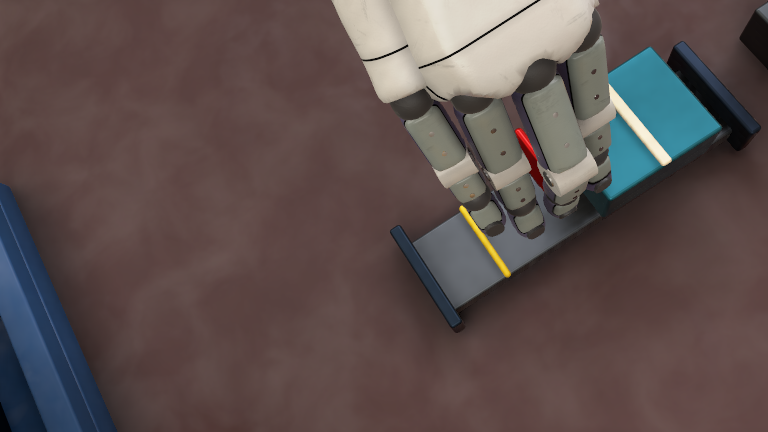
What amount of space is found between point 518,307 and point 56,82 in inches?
14.90

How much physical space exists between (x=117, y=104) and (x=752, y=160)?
43.0 centimetres

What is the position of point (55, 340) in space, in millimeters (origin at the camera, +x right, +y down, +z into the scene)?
(-208, 79, 449)

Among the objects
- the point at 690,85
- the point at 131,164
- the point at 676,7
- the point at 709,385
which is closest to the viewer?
the point at 709,385

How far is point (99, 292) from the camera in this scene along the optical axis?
0.48m

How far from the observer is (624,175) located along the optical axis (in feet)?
1.21

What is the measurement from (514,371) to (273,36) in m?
0.29

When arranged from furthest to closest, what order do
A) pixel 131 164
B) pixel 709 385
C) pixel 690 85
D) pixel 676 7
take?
pixel 131 164 > pixel 676 7 > pixel 690 85 > pixel 709 385

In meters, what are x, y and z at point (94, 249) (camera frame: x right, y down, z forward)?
(-0.201, 0.023, 0.492)

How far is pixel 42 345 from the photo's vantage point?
436 millimetres

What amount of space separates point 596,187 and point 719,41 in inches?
8.65

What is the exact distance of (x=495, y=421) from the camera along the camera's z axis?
1.357 feet

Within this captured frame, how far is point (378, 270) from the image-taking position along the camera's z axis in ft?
1.48

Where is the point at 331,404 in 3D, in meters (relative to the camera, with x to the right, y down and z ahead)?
(-0.032, 0.115, 0.434)

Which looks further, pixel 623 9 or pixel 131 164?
pixel 131 164

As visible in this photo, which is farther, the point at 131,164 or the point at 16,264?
the point at 131,164

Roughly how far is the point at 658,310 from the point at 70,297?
381mm

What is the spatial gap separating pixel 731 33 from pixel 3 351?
1.669ft

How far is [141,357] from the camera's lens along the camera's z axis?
464 millimetres

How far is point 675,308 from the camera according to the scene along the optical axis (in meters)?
0.41

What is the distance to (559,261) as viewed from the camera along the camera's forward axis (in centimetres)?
43.1

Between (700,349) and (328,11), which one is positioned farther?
(328,11)

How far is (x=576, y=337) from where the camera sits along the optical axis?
41.8cm
